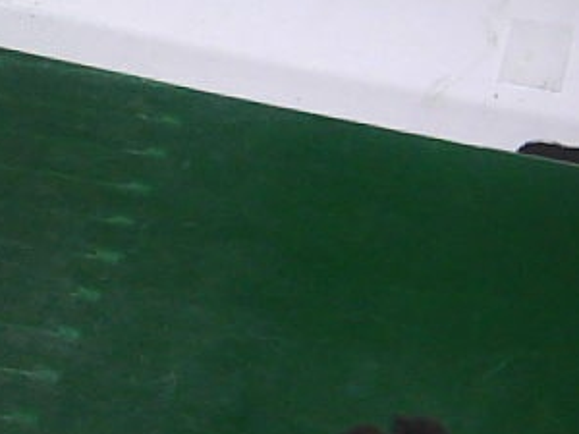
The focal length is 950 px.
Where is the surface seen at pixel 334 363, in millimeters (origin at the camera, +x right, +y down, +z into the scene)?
(14, 46, 300)

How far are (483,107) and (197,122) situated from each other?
0.143m

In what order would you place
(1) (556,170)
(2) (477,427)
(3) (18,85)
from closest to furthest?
(2) (477,427), (1) (556,170), (3) (18,85)

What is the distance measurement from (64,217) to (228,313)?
0.071 meters

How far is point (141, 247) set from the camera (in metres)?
0.331

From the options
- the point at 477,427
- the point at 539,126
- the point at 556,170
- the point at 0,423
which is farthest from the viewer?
the point at 539,126

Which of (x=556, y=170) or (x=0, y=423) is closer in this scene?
(x=0, y=423)

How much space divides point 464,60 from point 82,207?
19.8 cm

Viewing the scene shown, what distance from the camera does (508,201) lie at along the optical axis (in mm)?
321

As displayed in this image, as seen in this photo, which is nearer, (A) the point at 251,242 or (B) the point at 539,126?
(A) the point at 251,242

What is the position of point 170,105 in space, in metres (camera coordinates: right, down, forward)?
(-0.044, -0.041, 0.360)

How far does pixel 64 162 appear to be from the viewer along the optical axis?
35.2 centimetres

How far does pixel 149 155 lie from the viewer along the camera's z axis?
35.0cm

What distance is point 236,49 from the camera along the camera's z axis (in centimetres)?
46.5

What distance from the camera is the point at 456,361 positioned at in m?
0.295

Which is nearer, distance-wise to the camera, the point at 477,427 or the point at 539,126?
the point at 477,427

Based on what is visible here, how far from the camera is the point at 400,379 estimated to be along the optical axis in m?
0.294

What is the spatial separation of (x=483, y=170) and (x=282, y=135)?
0.074m

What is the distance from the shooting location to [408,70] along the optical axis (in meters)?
0.445

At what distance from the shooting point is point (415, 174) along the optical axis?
13.03 inches

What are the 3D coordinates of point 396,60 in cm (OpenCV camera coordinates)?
(5.1, -7.4, 44.9)

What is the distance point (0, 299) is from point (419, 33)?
0.770 ft

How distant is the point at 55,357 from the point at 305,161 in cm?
10.7
